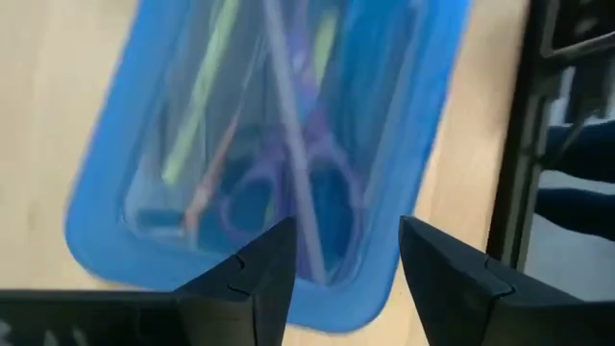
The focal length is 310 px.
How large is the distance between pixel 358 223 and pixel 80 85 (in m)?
0.169

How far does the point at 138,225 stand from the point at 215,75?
3.25 inches

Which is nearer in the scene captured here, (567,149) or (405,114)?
(405,114)

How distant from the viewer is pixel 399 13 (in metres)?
0.175

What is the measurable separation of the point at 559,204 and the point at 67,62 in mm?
326

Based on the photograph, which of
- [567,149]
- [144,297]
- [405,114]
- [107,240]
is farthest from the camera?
[567,149]

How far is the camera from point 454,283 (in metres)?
0.069

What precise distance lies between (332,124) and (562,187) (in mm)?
181

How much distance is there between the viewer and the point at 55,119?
16.7cm

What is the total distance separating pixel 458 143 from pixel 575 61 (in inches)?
3.23

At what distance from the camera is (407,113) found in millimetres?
164

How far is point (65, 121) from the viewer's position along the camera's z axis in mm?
168

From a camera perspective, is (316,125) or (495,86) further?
(495,86)

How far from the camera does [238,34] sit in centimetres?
16.3

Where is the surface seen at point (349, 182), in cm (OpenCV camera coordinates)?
(2.0, 0.3, 16.3)

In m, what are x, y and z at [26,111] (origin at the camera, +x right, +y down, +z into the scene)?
(-0.152, -0.035, 0.165)

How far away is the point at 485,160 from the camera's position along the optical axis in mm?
214

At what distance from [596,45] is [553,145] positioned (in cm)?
6.3

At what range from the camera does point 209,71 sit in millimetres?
160

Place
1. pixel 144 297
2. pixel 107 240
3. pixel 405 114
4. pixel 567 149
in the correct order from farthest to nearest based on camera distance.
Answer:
pixel 567 149
pixel 405 114
pixel 107 240
pixel 144 297

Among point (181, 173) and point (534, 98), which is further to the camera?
point (534, 98)

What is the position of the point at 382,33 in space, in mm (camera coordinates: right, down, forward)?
(41, -81, 174)

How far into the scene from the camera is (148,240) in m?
0.141
